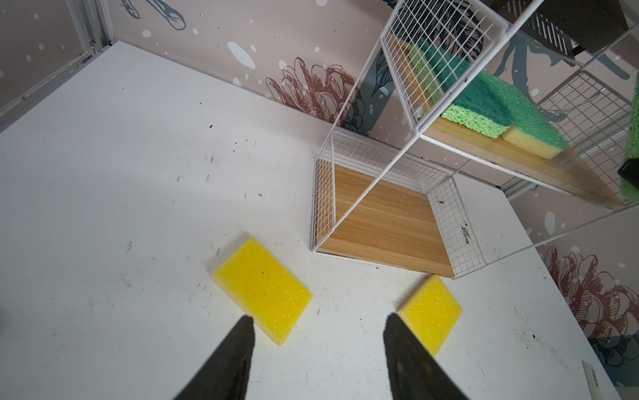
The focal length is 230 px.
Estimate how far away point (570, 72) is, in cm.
52.7
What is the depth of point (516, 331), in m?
0.445
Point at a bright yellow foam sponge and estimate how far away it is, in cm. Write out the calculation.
Pixel: (254, 278)
Opposite edges: (231, 255), (296, 321)
Apparent size = √((296 - 231)² + (321 - 255)²) = 93 px
Physical size ≈ 11.2 cm
Distance from the camera = focal length · physical size / apparent size = 230 · 11.2 / 93 = 27.7 cm
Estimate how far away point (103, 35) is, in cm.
45.2
